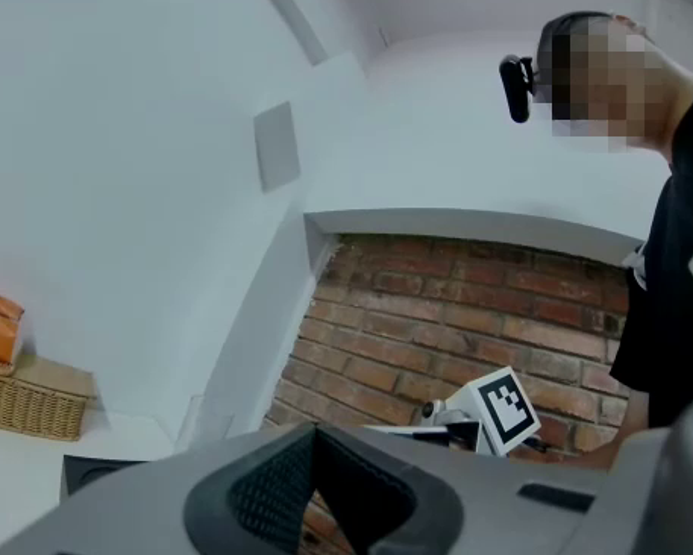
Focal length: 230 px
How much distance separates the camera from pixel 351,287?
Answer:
The camera sees pixel 351,287 at a depth of 600 millimetres.
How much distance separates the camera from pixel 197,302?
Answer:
The camera sees pixel 197,302 at a depth of 490 millimetres.
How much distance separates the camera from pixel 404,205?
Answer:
The camera sees pixel 404,205 at a depth of 480 millimetres.
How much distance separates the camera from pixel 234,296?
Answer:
The camera sees pixel 234,296 at a depth of 467 millimetres.
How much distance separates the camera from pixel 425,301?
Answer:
The camera sees pixel 425,301 at a depth of 507 millimetres.
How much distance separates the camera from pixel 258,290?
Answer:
The camera sees pixel 258,290 at a depth of 488 millimetres.
